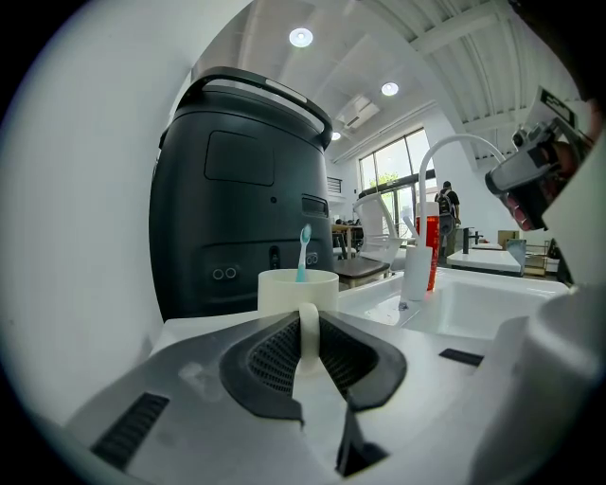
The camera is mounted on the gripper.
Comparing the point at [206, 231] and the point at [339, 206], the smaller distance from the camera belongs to the point at [206, 231].
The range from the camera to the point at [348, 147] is five hundred fifty-nine centimetres.
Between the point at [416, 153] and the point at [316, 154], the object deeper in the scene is the point at [416, 153].
